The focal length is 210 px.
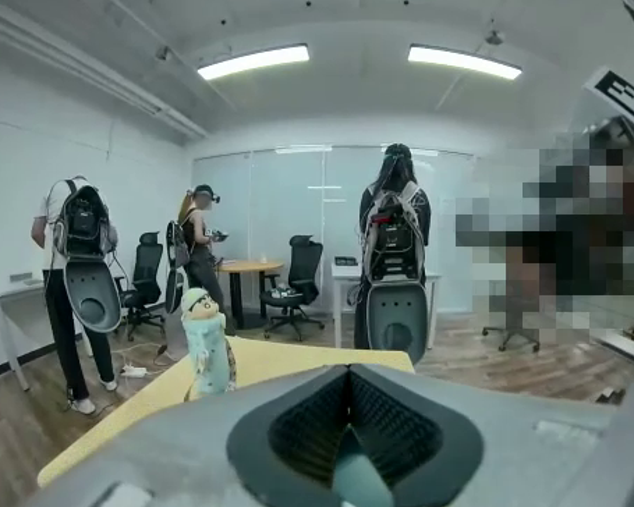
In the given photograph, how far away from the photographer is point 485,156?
2.200 m

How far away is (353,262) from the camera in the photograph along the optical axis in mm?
2291

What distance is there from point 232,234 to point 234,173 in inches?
34.17

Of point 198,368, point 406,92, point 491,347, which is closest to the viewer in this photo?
point 198,368

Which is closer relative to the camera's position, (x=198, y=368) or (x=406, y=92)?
(x=198, y=368)

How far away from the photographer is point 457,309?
7.871ft

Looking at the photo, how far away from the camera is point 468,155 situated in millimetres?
2246

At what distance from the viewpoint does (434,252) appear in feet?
7.968

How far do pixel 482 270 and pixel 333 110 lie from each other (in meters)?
2.975

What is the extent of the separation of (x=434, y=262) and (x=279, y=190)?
87.62 inches

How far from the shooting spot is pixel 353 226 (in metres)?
2.600

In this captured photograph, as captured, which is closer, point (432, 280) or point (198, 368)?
point (198, 368)

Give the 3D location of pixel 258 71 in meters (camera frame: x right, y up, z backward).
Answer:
(-0.878, 2.556, -2.428)

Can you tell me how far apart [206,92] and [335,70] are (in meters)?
1.824

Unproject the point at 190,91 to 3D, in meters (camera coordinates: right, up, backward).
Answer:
(-1.881, 2.338, -2.422)

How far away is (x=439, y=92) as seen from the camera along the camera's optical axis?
87.20 inches

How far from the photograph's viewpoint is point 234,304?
2.313 meters

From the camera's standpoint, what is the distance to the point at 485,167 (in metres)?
2.217

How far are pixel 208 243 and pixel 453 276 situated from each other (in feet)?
9.384

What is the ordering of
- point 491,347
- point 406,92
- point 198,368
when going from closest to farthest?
point 198,368
point 491,347
point 406,92

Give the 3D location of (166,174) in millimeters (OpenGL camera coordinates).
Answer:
(-2173, 1127, -2641)

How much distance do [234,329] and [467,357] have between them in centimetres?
230.7
